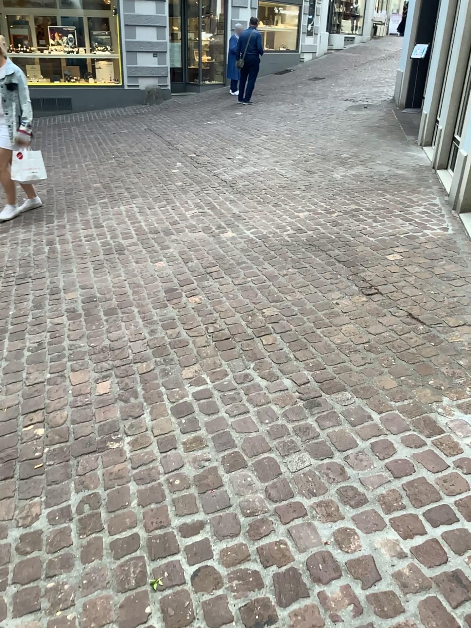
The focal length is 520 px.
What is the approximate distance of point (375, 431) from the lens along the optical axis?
6.71 feet

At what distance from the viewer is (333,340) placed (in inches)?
105

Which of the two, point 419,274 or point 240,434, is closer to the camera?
point 240,434

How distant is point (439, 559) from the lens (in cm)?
155

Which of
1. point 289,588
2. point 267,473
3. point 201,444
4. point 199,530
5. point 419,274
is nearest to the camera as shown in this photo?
point 289,588

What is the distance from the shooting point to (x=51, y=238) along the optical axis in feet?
15.2

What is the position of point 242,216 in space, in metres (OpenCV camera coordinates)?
(0.07, -0.80, 4.60)

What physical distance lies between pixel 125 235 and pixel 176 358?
2.10m

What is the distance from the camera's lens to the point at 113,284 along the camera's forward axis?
11.8 feet

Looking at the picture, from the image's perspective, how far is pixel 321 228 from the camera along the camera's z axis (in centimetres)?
418

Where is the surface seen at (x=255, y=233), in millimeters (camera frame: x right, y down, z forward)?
(166, -595, 4207)

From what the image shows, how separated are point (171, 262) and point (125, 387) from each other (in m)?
1.53

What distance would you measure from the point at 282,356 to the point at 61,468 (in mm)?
1132

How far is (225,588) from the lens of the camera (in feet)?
5.00

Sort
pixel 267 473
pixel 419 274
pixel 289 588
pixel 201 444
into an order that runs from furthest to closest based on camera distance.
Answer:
pixel 419 274, pixel 201 444, pixel 267 473, pixel 289 588

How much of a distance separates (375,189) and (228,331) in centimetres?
281

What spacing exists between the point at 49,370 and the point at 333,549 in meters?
1.71

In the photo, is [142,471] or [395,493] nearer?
[395,493]

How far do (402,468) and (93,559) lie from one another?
1086mm

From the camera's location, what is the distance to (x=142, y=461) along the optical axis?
2.03m

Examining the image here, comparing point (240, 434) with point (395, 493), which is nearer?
point (395, 493)

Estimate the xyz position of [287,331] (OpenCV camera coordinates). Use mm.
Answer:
(281, 128, 2803)

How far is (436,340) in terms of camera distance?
8.55ft
